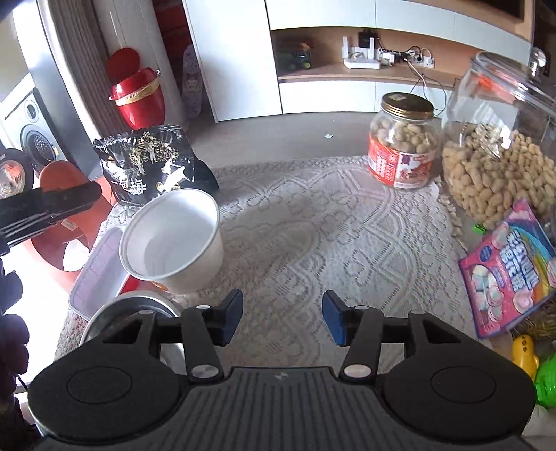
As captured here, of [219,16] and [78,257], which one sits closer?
[78,257]

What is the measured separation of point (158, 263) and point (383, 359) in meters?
0.34

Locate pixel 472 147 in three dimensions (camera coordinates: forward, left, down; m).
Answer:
(0.295, -0.286, -0.129)

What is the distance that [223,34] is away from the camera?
3.625 ft

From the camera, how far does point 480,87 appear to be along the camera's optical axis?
247 mm

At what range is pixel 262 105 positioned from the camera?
1481 mm

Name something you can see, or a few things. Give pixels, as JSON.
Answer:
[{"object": "lace cloth", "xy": [313, 243]}]

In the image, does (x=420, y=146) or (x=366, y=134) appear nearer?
(x=420, y=146)

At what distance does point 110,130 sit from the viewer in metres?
1.16

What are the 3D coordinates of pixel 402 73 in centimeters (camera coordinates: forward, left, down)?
(126.8, -76.2, -100.5)

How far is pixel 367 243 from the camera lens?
1.147ft

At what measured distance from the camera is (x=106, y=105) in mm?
1086

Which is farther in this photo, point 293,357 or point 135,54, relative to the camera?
point 135,54

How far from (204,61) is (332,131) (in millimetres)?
873

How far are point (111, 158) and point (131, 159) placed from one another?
0.200 feet

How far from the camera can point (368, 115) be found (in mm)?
1419

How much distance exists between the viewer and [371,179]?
1.428 ft

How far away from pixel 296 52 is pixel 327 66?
227 millimetres
